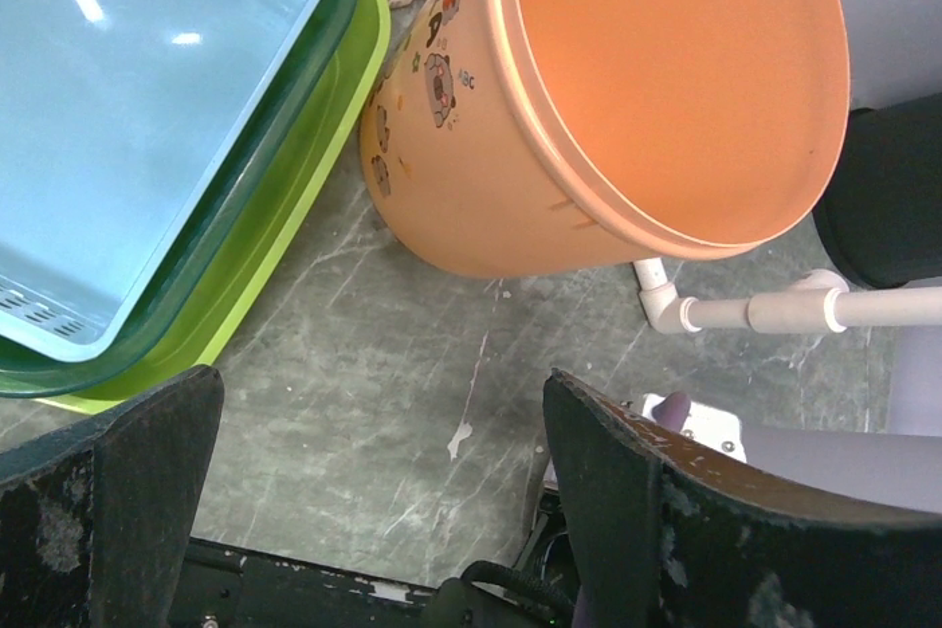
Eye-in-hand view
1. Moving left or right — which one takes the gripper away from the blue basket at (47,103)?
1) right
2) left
1) right
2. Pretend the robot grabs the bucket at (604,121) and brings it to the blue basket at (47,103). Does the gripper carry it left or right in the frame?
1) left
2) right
1) left
